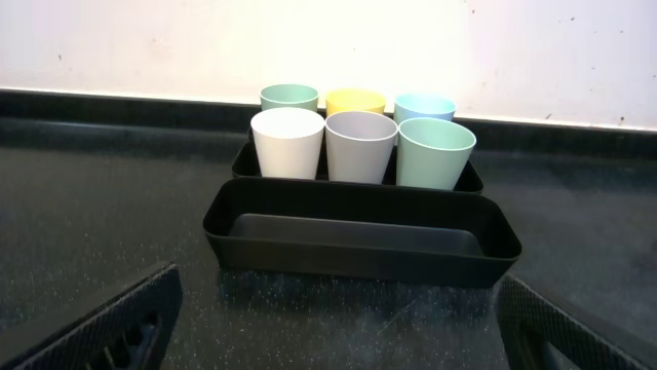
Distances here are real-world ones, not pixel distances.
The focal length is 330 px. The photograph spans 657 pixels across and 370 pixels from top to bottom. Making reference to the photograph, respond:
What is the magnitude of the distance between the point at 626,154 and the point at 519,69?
0.794ft

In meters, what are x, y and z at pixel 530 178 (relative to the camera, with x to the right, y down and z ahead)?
(0.320, -0.012, 0.510)

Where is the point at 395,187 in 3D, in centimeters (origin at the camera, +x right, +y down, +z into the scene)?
(7.8, 0.2, 35.6)

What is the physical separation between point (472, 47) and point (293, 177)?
0.374 metres

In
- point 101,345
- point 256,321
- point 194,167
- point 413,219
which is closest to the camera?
point 101,345

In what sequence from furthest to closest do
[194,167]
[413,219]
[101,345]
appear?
[194,167] > [413,219] > [101,345]

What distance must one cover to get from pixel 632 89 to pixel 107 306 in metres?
0.754

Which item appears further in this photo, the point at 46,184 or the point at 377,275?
the point at 46,184

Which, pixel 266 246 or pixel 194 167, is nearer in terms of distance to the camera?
pixel 266 246

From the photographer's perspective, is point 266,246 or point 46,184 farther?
point 46,184

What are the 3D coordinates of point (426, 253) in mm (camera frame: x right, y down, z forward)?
(90, 58, 287)

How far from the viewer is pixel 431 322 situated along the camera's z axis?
0.285 metres

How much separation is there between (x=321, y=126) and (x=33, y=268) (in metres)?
0.317

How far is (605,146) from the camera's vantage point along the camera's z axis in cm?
55.8

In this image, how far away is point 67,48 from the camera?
55.3 cm

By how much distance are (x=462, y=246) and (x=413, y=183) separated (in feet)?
0.285

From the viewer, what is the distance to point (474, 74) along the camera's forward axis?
545 mm

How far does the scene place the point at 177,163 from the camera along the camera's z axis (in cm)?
48.8

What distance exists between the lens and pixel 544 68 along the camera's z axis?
53.5 centimetres

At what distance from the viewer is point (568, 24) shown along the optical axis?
0.501m

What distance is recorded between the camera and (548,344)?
73 millimetres

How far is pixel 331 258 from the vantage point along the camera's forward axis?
0.302 m

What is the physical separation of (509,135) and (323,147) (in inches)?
13.67
